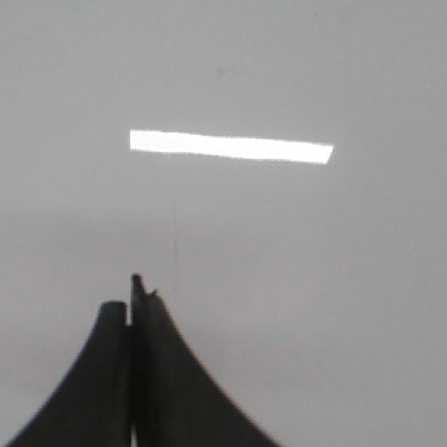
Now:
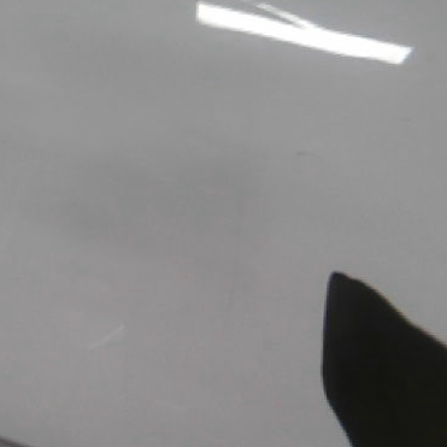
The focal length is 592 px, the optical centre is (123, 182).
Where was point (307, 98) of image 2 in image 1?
[211, 15]
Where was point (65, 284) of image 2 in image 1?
out of view
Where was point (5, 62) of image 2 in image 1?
out of view
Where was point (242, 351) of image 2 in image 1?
[201, 306]
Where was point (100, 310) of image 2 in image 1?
[35, 294]
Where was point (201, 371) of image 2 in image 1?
hidden
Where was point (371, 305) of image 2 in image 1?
on the gripper
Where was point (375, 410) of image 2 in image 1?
on the gripper
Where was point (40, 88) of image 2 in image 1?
out of view
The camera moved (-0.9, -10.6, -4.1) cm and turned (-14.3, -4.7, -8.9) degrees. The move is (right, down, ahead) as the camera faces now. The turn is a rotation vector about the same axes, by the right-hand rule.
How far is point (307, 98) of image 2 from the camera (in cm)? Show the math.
Same point in image 1: (211, 15)
Lens distortion: small
With the camera's turn undone = (211, 15) rotated by (14.3, 4.7, 8.9) degrees = (315, -142)
Parallax in y = -142 - 98 = -240 px
Pixels from centre = -142 - 182 = -324 px
Depth = (focal length * move down - pixels from centre * move ahead) / parallax = (592 * (-10.6) - (-324) * (-4.1)) / (-240) = (-6275.2 - 1328.4) / (-240) = -7603.6 / (-240) = 31.7 cm
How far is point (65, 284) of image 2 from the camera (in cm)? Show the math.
Same point in image 1: out of view, so can't triangulate
Depth by eye ≈ 37.1 cm
